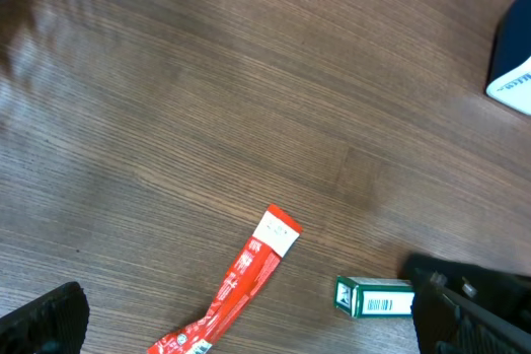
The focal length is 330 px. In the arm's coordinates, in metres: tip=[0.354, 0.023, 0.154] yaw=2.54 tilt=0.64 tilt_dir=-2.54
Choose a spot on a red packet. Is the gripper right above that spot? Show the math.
Red packet: pixel (182, 348)
Spot straight below the gripper: (194, 255)
Gap right in the picture ≈ -0.007 m
Gap up in the picture ≈ -0.066 m
Picture right, in the arm's axes = (cos(yaw), sin(yaw)) = (cos(2.54), sin(2.54)) = (-0.824, 0.566)
Picture up, in the arm's axes = (-sin(yaw), cos(yaw)) = (-0.566, -0.824)
Move = gap right · picture right + gap up · picture up = -0.007 · (-0.824, 0.566) + (-0.066) · (-0.566, -0.824) = (0.043, 0.050) m
Target = tip + move = (0.354, 0.023) + (0.043, 0.050) = (0.397, 0.073) m
Length of the move = √(0.043² + 0.050²) = 0.066 m
Lined up (within 0.02 m)? 0.066 ≥ 0.02, so no
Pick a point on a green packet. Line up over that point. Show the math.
Green packet: pixel (369, 297)
Spot straight below the gripper: (194, 255)
Gap right in the picture ≈ 0.132 m
Gap up in the picture ≈ -0.032 m
Picture right, in the arm's axes = (cos(yaw), sin(yaw)) = (cos(2.54), sin(2.54)) = (-0.824, 0.566)
Picture up, in the arm's axes = (-sin(yaw), cos(yaw)) = (-0.566, -0.824)
Move = gap right · picture right + gap up · picture up = 0.132 · (-0.824, 0.566) + (-0.032) · (-0.566, -0.824) = (-0.091, 0.101) m
Target = tip + move = (0.354, 0.023) + (-0.091, 0.101) = (0.263, 0.124) m
Length of the move = √((-0.091)² + 0.101²) = 0.136 m
Already lined up (within 0.02 m)? 0.136 ≥ 0.02, so no
